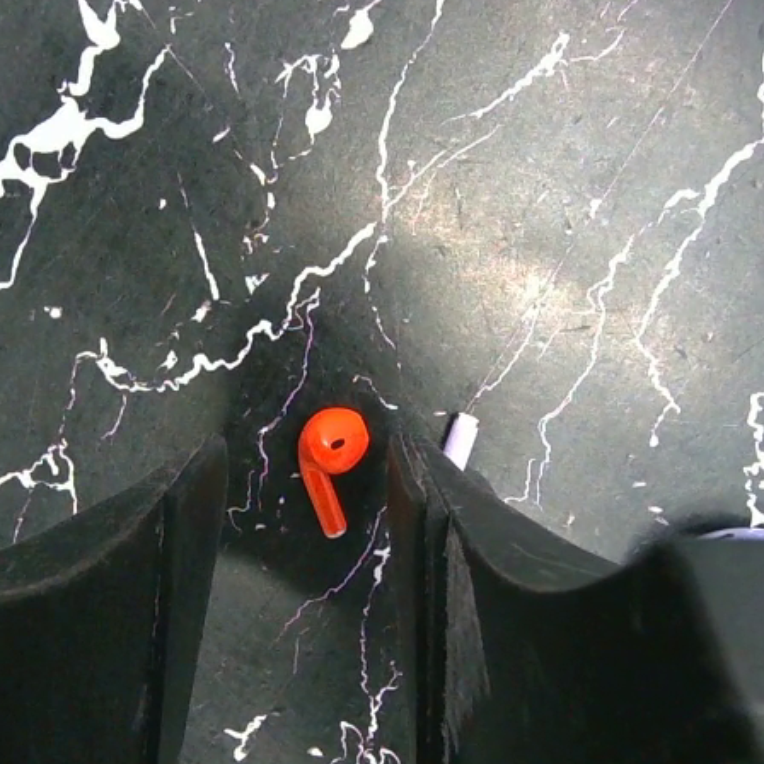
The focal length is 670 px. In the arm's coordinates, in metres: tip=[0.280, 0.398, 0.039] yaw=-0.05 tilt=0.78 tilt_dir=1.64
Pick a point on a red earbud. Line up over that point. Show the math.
Red earbud: at (329, 457)
Going straight down, the gripper lands at: (313, 434)
Gap right in the image ≈ 0.003 m
Gap up in the image ≈ -0.006 m
Image right, in the arm's axes = (cos(yaw), sin(yaw)) = (cos(-0.05), sin(-0.05)) = (0.999, -0.050)
Image up, in the arm's axes = (-sin(yaw), cos(yaw)) = (0.050, 0.999)
Move = gap right × image right + gap up × image up = 0.003 × (0.999, -0.050) + (-0.006) × (0.050, 0.999) = (0.003, -0.006) m
New position = tip + move = (0.280, 0.398) + (0.003, -0.006) = (0.283, 0.392) m
Length of the move = √(0.003² + (-0.006)²) = 0.007 m
Lined up already (within 0.02 m)? 0.007 < 0.02, so yes
